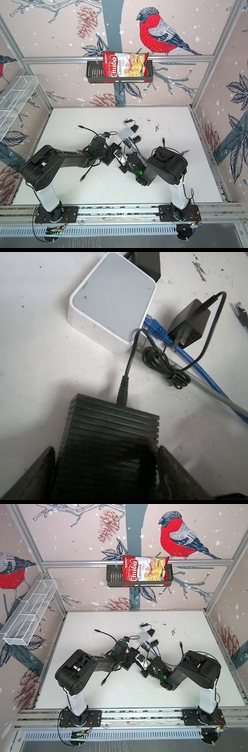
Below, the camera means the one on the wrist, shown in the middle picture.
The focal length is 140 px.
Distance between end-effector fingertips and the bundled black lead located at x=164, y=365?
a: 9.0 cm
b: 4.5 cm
a
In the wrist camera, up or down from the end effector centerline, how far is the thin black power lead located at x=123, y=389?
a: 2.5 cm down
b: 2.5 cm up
b
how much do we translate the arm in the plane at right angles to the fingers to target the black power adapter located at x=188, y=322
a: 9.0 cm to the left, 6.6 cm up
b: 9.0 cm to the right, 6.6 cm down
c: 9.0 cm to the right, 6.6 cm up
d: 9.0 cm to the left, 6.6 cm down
c
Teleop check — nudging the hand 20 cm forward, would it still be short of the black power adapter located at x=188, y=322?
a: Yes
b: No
b
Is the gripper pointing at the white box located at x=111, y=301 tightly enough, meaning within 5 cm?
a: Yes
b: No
b
